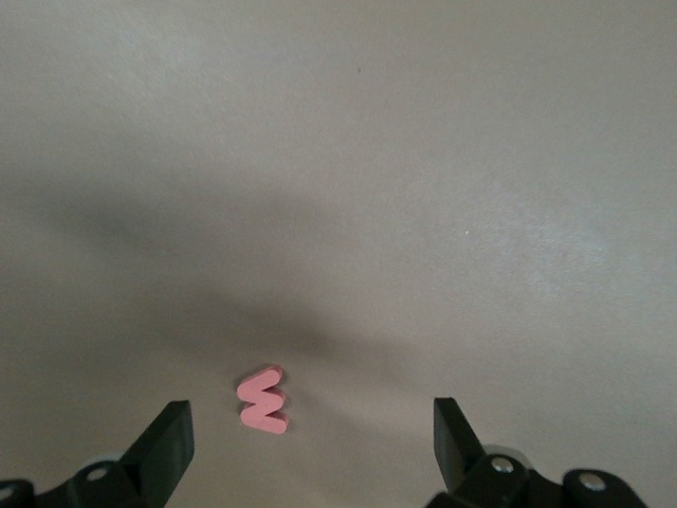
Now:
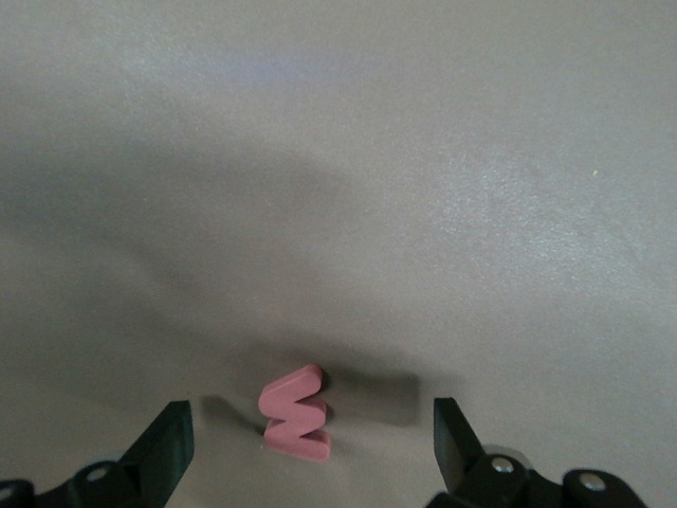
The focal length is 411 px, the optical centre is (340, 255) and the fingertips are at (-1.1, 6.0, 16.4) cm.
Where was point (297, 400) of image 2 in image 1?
[263, 389]
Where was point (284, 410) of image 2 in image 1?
[254, 396]
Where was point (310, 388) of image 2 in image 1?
[273, 381]
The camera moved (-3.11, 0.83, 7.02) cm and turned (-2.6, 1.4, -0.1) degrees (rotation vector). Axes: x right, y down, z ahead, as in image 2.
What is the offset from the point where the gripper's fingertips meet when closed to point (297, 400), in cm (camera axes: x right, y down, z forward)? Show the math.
Same point in image 1: (263, 389)
Lens distortion: small
With the camera's turn undone = (263, 389) rotated by (2.6, -1.4, 0.1) degrees = (253, 369)
Disparity in x = 253 - 297 = -44 px
Pixels from centre = 253 - 340 = -87 px
Depth = (focal length · move right - pixels from centre · move ahead) / disparity = (411 · (-3.11) - (-87) · 7.02) / (-44) = (-1278.21 - (-610.74)) / (-44) = -667.47 / (-44) = 15.2 cm
Right of the camera = (x - centre x) · depth / focal length = (297 - 340) · 15.2 / 411 = -1.6 cm
Down from the camera = (y - centre y) · depth / focal length = (400 - 255) · 15.2 / 411 = 5.4 cm
Offset = (right, down, depth) - fingertips = (-1.6, 5.4, 15.2) - (-1.1, 6.0, 16.4) = (-0.5, -0.6, -1.2) cm
If I closed now, would that point be between the fingertips? yes
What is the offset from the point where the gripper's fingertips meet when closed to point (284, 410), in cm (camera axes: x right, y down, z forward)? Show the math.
Same point in image 1: (254, 396)
Lens distortion: small
With the camera's turn undone = (254, 396) rotated by (2.6, -1.4, 0.1) degrees = (245, 376)
Disparity in x = 245 - 284 = -39 px
Pixels from centre = 245 - 340 = -95 px
Depth = (focal length · move right - pixels from centre · move ahead) / disparity = (411 · (-3.11) - (-95) · 7.02) / (-39) = (-1278.21 - (-666.9)) / (-39) = -611.31 / (-39) = 15.7 cm
Right of the camera = (x - centre x) · depth / focal length = (284 - 340) · 15.7 / 411 = -2.1 cm
Down from the camera = (y - centre y) · depth / focal length = (410 - 255) · 15.7 / 411 = 5.9 cm
Offset = (right, down, depth) - fingertips = (-2.1, 5.9, 15.7) - (-1.1, 6.0, 16.4) = (-1.0, -0.1, -0.7) cm
If I closed now, would that point be between the fingertips? yes
